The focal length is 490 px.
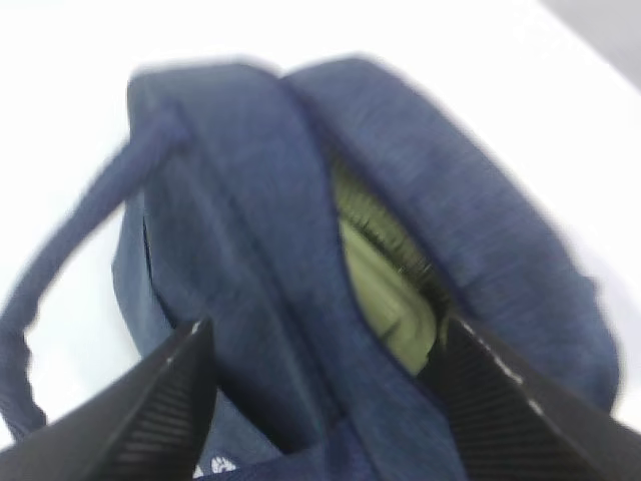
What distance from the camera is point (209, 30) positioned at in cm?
49.1

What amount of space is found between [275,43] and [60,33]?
0.196 meters

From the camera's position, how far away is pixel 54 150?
1.260 ft

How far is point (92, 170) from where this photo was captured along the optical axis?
383 millimetres

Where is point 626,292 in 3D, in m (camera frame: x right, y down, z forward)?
(0.283, 0.063, 0.459)

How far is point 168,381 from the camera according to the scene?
9.0cm

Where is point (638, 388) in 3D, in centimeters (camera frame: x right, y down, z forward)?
(26.5, 13.7, 41.4)

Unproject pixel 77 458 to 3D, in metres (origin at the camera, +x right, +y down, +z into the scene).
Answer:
(-0.032, 0.031, 0.066)

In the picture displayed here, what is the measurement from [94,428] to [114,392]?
11 millimetres

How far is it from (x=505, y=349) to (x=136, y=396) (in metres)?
0.070

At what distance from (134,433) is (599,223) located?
1.678 ft

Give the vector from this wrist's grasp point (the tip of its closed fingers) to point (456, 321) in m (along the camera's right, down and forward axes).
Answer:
(0.029, -0.010, -0.008)

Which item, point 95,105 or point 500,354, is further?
point 95,105

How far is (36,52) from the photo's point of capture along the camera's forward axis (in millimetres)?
425

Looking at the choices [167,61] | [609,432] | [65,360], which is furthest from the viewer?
[167,61]

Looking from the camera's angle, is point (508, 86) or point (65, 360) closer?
point (65, 360)

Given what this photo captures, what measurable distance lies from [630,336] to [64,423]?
18.98 inches

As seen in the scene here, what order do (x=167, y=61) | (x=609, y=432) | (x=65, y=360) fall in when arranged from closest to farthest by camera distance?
(x=609, y=432)
(x=65, y=360)
(x=167, y=61)

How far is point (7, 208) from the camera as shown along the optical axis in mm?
350

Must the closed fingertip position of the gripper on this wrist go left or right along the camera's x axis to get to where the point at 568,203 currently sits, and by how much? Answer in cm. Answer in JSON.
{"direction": "right", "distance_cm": 24.2}

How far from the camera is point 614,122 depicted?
22.64 inches

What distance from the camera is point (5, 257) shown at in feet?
1.091

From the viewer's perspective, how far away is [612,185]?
1.703 ft

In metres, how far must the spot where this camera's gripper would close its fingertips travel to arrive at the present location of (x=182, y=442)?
0.039

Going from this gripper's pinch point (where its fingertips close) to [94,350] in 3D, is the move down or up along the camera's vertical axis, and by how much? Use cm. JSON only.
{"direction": "down", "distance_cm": 5.0}

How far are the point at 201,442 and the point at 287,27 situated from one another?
0.485 metres
